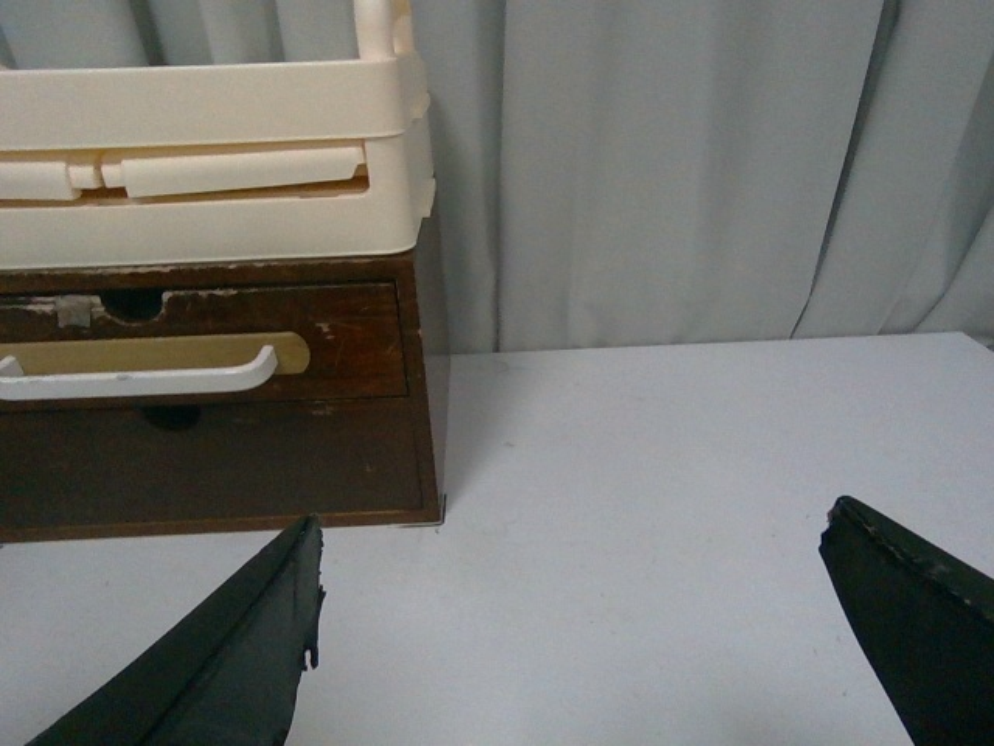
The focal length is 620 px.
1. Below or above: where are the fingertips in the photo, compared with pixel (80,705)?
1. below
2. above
2
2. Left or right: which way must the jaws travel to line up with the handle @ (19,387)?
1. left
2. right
1
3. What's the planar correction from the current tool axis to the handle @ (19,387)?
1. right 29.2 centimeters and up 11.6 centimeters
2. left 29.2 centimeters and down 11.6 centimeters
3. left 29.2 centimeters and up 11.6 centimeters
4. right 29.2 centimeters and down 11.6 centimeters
2
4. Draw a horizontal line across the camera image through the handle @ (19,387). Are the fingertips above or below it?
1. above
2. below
2
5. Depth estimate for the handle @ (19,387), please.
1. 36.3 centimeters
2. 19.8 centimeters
1
